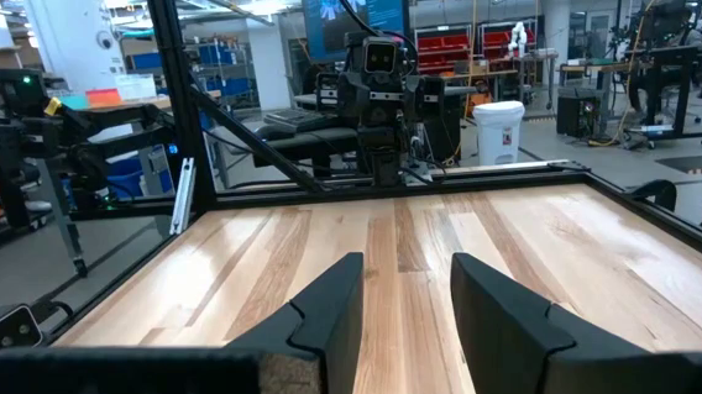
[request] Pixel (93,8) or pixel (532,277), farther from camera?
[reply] Pixel (93,8)
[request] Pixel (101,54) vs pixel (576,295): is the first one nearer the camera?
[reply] No
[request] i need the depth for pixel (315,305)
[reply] Around 7.4 cm
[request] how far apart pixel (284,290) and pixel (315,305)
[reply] Around 38.6 cm
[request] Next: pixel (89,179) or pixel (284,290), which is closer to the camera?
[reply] Pixel (284,290)
